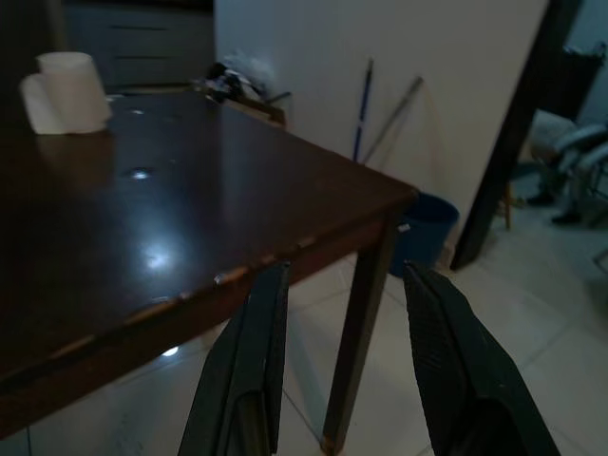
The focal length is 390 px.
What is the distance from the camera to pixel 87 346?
28.1 centimetres

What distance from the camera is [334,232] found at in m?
0.442

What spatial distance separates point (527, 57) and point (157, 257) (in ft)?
3.882

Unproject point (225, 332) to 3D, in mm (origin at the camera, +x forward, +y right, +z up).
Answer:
(77, -16, -21)

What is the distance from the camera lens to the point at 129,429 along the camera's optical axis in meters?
0.861

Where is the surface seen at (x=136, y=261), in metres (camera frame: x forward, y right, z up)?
(0.365, -0.162, -0.033)

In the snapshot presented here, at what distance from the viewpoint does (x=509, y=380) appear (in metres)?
0.070

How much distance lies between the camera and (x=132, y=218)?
0.429m

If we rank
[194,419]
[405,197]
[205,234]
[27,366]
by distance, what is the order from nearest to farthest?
[194,419] < [27,366] < [205,234] < [405,197]

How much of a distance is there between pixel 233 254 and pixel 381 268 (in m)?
0.254

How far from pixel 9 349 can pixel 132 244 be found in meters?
0.140

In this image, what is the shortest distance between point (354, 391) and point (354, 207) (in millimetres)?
430

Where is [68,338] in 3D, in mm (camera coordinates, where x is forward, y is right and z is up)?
(281, -174, -82)

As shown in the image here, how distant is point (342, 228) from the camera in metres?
0.449

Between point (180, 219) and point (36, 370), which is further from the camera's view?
point (180, 219)

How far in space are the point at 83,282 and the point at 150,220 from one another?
11.0 cm

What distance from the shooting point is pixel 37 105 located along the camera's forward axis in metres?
0.628

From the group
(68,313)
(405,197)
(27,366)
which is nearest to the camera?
(27,366)

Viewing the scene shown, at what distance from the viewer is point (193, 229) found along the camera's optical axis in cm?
42.2

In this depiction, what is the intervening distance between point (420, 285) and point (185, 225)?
369mm

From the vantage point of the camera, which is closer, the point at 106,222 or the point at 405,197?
the point at 106,222

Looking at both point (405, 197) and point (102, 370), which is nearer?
point (102, 370)

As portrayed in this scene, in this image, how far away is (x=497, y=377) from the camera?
70 millimetres
